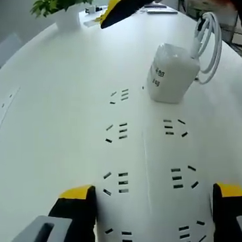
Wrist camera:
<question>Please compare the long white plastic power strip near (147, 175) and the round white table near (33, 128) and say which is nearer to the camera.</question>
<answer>the long white plastic power strip</answer>
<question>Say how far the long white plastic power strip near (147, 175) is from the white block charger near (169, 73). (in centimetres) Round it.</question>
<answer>8 cm</answer>
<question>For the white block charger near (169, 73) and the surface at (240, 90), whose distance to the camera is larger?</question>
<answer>the surface at (240, 90)</answer>
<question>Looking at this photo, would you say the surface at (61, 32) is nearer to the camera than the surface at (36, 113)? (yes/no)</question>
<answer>no</answer>
